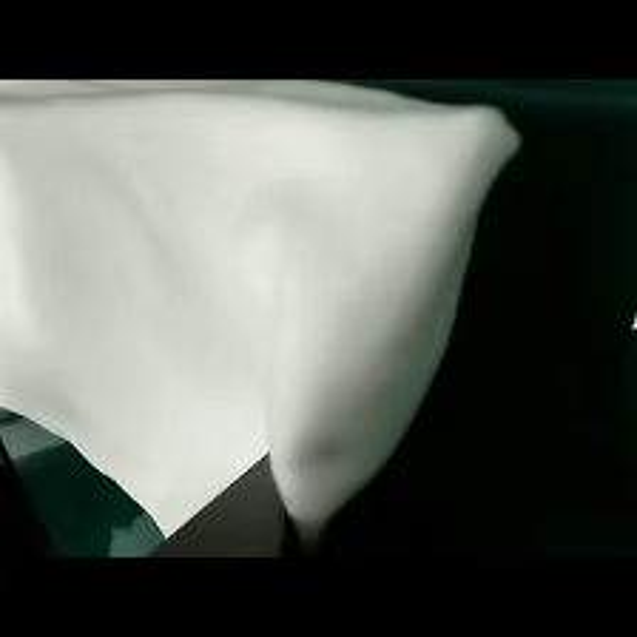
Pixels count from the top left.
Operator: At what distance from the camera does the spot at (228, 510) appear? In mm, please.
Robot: Roughly 122 millimetres.
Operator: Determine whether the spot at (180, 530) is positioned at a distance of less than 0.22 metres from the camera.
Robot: Yes.
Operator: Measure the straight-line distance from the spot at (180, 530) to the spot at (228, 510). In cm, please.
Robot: 1.1 centimetres or so.
